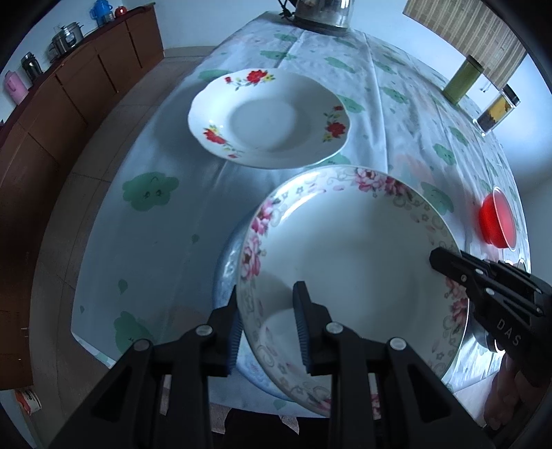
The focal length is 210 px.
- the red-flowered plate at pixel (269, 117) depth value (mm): 223
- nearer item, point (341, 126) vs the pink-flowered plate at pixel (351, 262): pink-flowered plate at pixel (351, 262)
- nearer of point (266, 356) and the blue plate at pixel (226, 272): point (266, 356)
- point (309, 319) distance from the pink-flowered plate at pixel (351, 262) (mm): 75
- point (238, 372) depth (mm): 150
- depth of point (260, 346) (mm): 94
